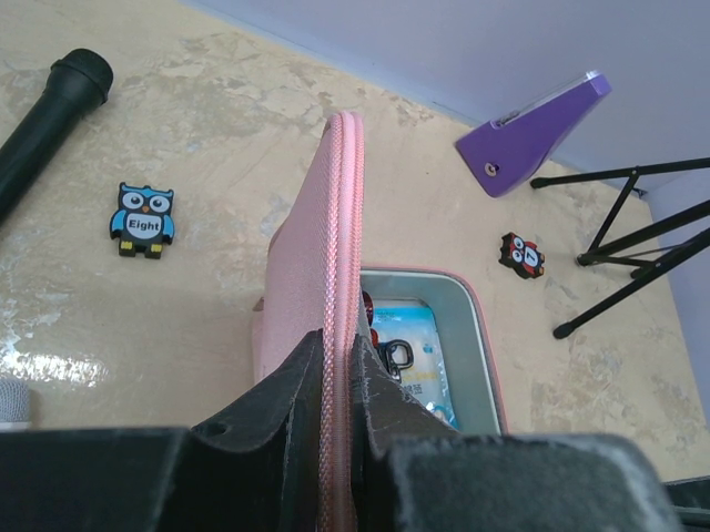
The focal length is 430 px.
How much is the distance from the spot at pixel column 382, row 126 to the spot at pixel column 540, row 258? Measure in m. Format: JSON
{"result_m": 0.303}
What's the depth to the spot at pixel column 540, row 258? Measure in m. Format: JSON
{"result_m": 0.640}
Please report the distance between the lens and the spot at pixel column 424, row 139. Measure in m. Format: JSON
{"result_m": 0.645}
